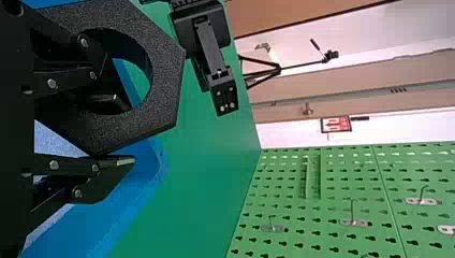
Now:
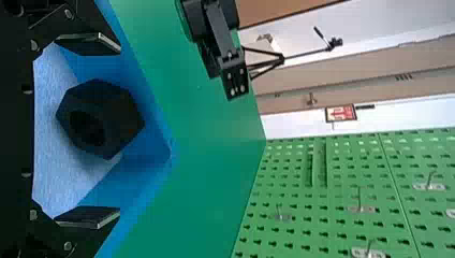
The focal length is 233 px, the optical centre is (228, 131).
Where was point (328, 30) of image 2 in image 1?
[327, 41]
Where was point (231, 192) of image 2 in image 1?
[223, 203]
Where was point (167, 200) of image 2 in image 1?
[157, 211]
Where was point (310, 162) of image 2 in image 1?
[304, 173]
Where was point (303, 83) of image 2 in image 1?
[299, 93]
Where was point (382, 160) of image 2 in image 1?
[375, 173]
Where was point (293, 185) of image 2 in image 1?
[286, 196]
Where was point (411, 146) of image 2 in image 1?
[404, 160]
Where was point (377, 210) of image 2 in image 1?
[369, 223]
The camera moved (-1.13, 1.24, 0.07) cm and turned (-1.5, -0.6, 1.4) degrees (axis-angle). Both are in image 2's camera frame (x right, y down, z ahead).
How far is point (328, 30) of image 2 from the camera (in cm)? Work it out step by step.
Same point in image 1: (327, 41)
Lens distortion: small
Corrected for the turn = (327, 41) rotated by (1.5, 0.6, -1.4) degrees = (329, 31)
Parallax in x = 329 - 328 = 1 px, too small to triangulate
Depth: about 219.9 cm
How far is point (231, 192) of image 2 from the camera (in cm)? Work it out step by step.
Same point in image 1: (223, 203)
Lens distortion: small
Corrected for the turn = (223, 203) rotated by (1.5, 0.6, -1.4) degrees = (227, 196)
Parallax in x = 227 - 231 = -4 px, too small to triangulate
Depth: about 76.8 cm
